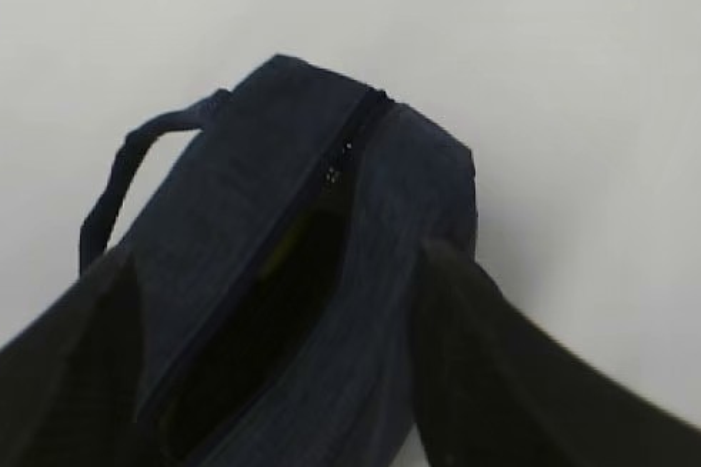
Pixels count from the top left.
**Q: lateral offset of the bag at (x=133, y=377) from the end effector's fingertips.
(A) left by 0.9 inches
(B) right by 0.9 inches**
(A) left by 0.9 inches

